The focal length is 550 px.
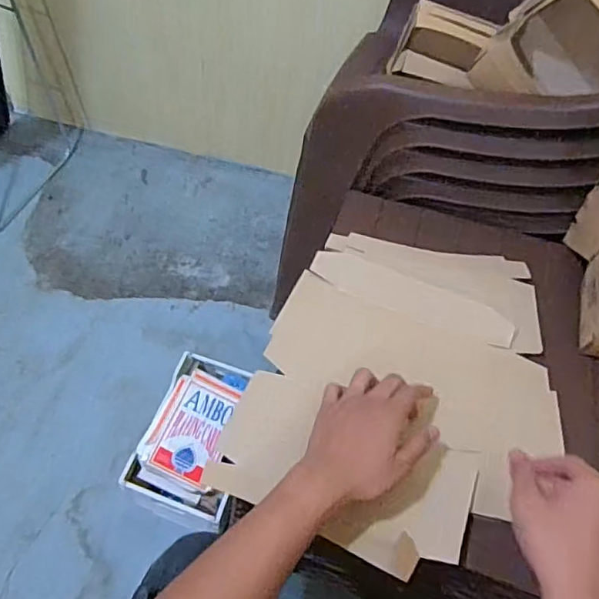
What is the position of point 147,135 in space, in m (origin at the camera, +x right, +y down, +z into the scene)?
(-0.516, -0.554, 1.788)

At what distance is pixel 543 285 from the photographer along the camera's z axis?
0.72m

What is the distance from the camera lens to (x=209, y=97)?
1.68 meters

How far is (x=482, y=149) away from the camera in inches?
30.64

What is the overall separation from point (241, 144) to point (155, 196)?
34.2 cm

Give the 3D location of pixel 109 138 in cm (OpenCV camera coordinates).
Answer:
(-64.8, -55.0, 179.2)

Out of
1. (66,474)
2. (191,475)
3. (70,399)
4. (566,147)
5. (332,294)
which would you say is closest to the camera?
(332,294)

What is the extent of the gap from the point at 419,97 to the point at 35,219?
1226 millimetres

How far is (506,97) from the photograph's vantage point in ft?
2.43

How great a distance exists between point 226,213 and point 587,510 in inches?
51.14

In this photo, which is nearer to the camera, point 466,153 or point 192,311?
point 466,153

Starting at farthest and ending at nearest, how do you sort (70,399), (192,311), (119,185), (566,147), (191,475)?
1. (119,185)
2. (192,311)
3. (70,399)
4. (191,475)
5. (566,147)

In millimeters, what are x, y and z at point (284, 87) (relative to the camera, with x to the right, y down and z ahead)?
(-48, -630, 1591)

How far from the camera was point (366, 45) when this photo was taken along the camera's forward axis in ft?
3.59

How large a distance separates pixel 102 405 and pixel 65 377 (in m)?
0.12

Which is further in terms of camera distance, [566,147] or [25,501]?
[25,501]

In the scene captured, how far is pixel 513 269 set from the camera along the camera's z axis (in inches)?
28.67

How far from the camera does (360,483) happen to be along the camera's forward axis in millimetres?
474

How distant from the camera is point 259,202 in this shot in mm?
1638

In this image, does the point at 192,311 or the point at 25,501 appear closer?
the point at 25,501

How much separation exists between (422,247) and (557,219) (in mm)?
192

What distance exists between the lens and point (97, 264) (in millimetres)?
1467

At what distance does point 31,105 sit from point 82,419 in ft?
3.64
